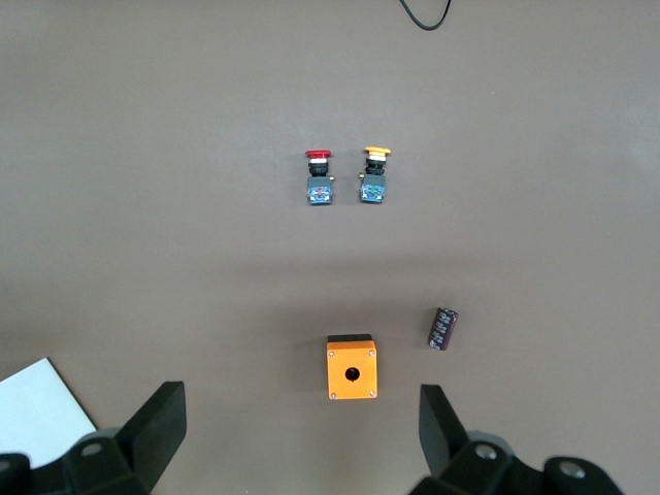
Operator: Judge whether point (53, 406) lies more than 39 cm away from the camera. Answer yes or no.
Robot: Yes
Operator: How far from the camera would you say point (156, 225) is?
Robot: Roughly 61.7 cm.
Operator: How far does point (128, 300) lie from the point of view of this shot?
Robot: 63.4 cm or so.
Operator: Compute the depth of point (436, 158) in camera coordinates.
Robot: It's about 60.7 cm away.
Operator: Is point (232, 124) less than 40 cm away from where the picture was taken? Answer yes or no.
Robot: No
